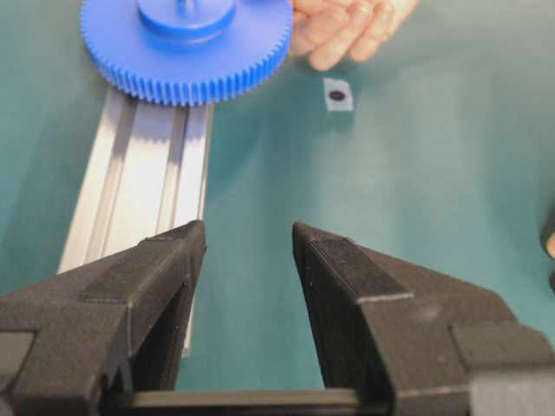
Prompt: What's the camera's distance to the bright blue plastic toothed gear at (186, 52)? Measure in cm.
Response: 29.8 centimetres or so.

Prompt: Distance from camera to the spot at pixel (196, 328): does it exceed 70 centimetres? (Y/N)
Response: N

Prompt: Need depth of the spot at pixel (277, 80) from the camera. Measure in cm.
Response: 39.0 centimetres or so.

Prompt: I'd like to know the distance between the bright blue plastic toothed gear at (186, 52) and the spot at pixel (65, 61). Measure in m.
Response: Around 0.138 metres.

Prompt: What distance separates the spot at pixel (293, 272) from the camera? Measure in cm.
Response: The depth is 29.4 centimetres.

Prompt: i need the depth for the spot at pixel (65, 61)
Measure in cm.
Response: I'd estimate 39.1 centimetres.

